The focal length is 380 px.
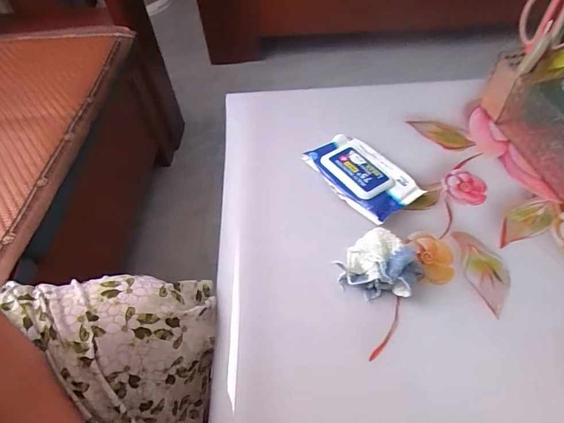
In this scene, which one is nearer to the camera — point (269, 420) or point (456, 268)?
point (456, 268)

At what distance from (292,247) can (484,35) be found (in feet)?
3.912

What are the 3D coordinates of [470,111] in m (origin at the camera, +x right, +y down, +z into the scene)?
(0.305, -0.162, 0.622)

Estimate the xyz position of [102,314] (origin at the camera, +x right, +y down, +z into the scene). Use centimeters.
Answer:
(-17.5, 10.1, 37.4)

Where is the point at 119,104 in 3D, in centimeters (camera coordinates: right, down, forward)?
(-45.5, -30.1, 107.7)

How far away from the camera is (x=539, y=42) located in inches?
21.38

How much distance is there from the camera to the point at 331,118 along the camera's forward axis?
0.730 meters

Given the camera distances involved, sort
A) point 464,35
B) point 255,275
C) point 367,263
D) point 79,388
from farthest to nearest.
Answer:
point 464,35 > point 255,275 > point 367,263 > point 79,388

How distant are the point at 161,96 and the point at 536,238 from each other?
966mm

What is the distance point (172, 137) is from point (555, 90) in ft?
3.091

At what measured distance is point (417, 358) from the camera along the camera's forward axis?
2.209 ft

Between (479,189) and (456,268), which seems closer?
(456,268)

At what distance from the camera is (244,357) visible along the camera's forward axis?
2.719ft

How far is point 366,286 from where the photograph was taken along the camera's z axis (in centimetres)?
43.0

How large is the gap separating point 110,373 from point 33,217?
0.325 meters

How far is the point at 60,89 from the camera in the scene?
767mm

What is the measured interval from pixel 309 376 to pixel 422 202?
0.490 m

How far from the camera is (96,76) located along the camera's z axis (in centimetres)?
80.3

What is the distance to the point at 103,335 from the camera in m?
0.365

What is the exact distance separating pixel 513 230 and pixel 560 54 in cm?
27.0

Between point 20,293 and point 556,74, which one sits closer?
point 20,293

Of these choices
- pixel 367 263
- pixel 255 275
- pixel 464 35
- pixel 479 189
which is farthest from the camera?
pixel 464 35

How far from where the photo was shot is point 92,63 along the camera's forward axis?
0.818 meters
